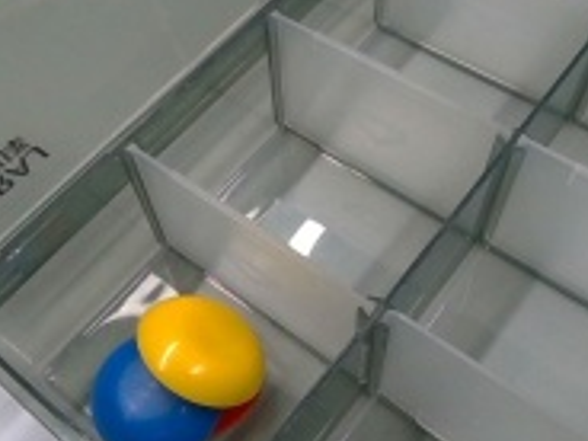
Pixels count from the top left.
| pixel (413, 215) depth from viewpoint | 7.1 in |
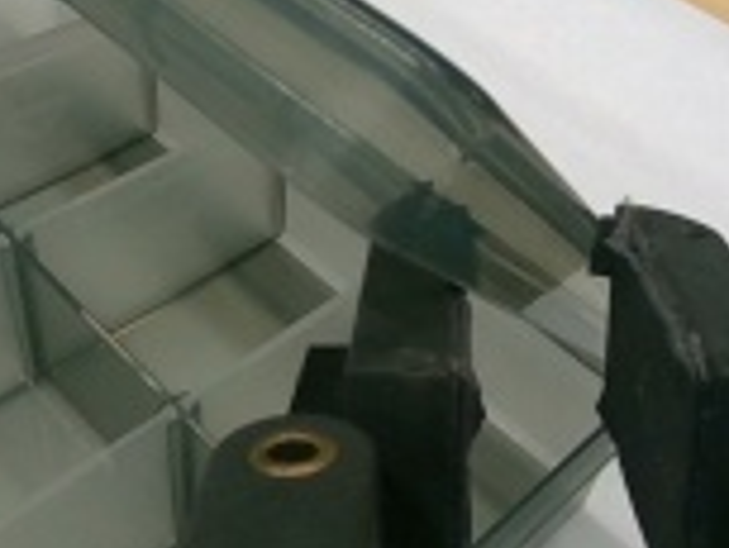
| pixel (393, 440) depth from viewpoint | 3.0 in |
